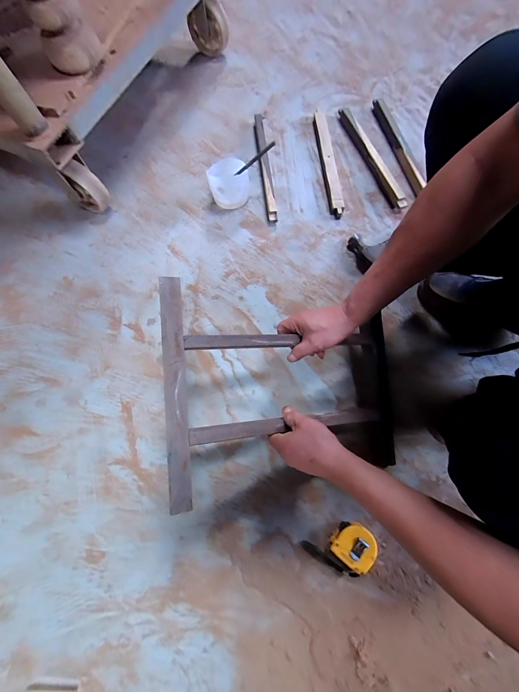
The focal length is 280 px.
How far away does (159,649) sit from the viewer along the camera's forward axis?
46.1 centimetres

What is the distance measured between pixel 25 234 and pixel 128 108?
457mm

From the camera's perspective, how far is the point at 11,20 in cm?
58.6

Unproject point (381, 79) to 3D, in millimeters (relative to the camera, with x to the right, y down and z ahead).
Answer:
(365, -800, 835)

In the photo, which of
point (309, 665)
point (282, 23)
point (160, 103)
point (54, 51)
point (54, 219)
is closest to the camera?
point (309, 665)

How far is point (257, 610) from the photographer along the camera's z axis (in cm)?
47.1

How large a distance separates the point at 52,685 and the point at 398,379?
797 millimetres

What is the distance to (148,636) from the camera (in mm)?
467

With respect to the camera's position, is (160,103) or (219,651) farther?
(160,103)

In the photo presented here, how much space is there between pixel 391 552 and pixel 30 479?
2.270ft

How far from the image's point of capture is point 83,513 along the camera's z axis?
20.68 inches

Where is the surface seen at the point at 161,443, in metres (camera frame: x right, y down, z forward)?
(-0.196, 0.194, 0.556)

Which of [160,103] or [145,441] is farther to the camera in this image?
[160,103]

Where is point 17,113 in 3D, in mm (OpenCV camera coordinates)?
(-428, -412, 492)

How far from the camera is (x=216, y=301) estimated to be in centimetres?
64.2

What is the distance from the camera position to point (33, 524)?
523 millimetres

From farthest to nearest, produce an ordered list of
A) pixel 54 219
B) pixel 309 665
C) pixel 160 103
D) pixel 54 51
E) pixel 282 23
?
pixel 282 23, pixel 160 103, pixel 54 219, pixel 54 51, pixel 309 665

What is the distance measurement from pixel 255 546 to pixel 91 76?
97.6 centimetres

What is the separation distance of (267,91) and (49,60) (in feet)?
1.861

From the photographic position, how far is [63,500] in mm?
534

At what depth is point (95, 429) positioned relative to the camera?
1.860 feet

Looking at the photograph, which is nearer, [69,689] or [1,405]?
[69,689]

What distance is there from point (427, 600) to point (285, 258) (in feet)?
2.312
